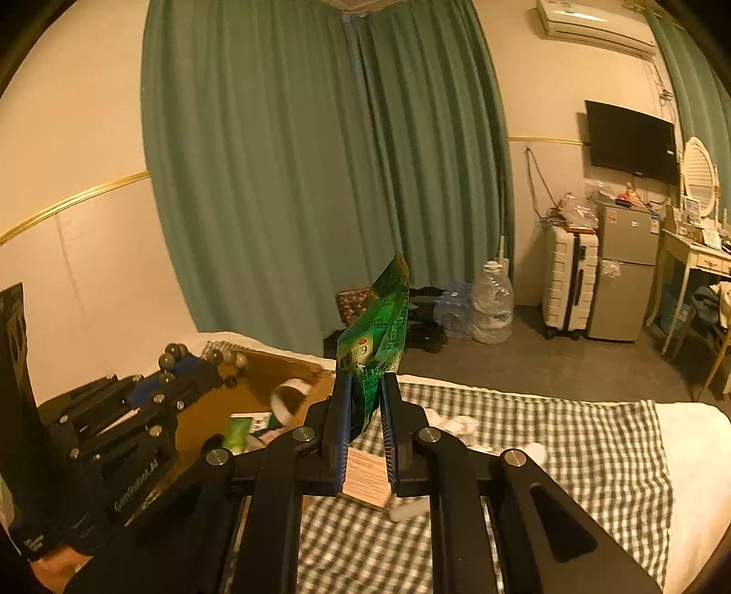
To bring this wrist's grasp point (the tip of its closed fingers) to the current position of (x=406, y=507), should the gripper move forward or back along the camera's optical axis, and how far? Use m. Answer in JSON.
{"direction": "forward", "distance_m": 0.171}

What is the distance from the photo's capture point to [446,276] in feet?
6.805

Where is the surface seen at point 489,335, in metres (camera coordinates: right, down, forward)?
(0.694, 0.158, 1.470)

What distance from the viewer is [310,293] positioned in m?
1.391

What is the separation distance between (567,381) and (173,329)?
5.504 ft

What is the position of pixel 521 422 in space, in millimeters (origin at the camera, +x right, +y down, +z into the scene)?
(246, 183, 371)

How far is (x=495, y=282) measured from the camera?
1.364 metres

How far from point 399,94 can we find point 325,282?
4.745ft

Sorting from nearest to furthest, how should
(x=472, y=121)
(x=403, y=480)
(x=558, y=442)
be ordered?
(x=403, y=480), (x=558, y=442), (x=472, y=121)

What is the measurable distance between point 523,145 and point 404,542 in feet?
6.334

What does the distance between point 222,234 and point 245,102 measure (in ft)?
1.909

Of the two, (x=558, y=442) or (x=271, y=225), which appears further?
(x=271, y=225)

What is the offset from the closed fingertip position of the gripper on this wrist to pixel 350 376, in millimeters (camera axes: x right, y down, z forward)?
(-7, -8, -17)

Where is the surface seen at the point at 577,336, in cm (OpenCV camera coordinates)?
(125.1, 17.2, 131.2)

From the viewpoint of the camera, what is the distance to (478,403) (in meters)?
0.419

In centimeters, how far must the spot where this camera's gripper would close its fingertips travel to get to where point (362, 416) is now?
2.0

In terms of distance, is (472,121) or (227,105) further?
(472,121)

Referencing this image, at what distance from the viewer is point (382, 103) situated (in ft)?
5.351

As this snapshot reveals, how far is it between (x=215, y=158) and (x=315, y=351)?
102.5 cm

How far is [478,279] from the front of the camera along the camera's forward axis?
1458mm

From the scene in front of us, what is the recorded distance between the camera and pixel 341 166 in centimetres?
152.3

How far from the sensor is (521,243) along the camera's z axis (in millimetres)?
1636

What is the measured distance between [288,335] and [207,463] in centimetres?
121.9

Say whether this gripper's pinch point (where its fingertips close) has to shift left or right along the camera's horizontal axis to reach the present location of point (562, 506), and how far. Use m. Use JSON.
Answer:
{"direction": "right", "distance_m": 0.047}

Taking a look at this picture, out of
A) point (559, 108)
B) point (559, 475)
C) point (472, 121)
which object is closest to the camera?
point (559, 475)

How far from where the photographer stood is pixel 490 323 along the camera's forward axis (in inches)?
56.58
